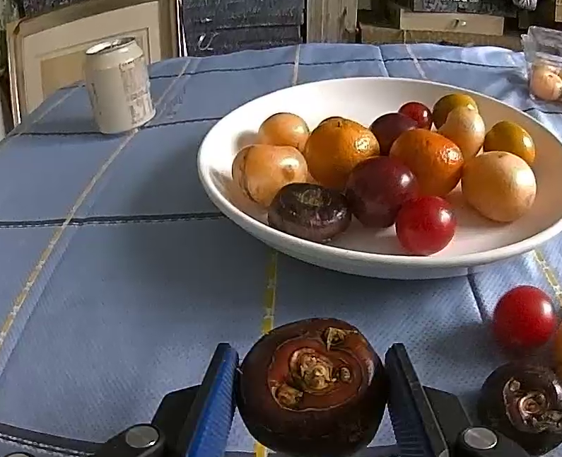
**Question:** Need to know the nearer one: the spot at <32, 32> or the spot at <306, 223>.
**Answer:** spot at <306, 223>

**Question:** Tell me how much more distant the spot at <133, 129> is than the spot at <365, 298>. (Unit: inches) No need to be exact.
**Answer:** 8

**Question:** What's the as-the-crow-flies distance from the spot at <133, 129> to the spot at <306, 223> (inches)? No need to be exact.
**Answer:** 11

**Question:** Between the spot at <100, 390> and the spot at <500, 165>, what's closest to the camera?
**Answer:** spot at <100, 390>

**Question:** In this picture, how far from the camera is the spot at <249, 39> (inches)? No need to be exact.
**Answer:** 51

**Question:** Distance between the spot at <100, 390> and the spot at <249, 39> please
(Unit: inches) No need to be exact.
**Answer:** 52

